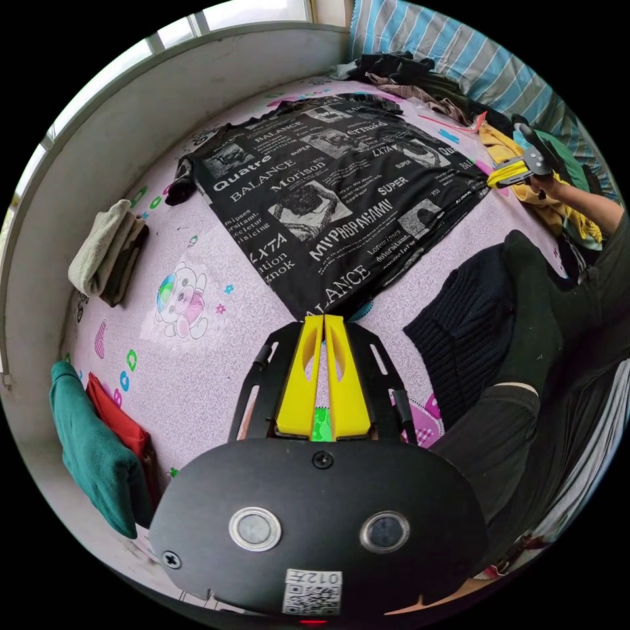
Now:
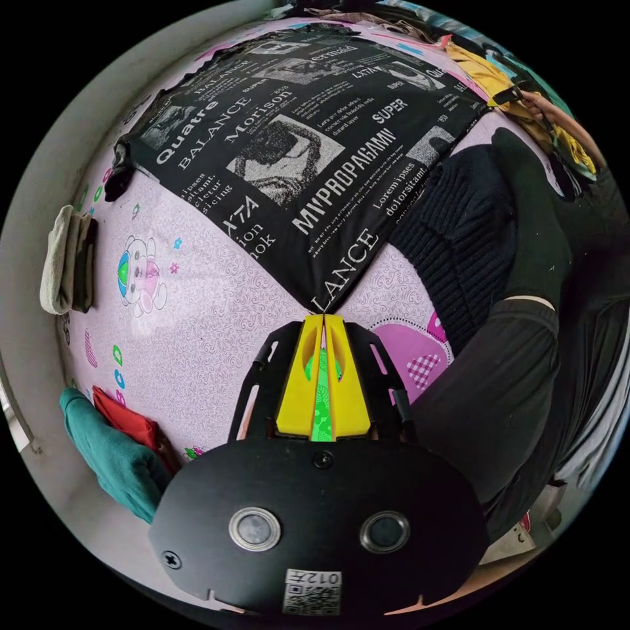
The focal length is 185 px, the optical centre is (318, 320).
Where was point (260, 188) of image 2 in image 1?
[289, 229]
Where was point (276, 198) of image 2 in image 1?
[300, 237]
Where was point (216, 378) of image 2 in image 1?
[217, 365]
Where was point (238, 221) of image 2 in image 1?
[270, 250]
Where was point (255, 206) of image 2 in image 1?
[284, 240]
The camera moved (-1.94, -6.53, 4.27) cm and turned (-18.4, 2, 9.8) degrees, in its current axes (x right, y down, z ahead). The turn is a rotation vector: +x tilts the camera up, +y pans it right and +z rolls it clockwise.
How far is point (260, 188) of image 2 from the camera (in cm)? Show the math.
In image 1: (289, 229)
Lens distortion: too large to triangulate
Depth ≈ 17.5 cm
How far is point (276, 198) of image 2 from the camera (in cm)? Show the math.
In image 1: (300, 237)
Lens distortion: too large to triangulate
Depth ≈ 17.7 cm
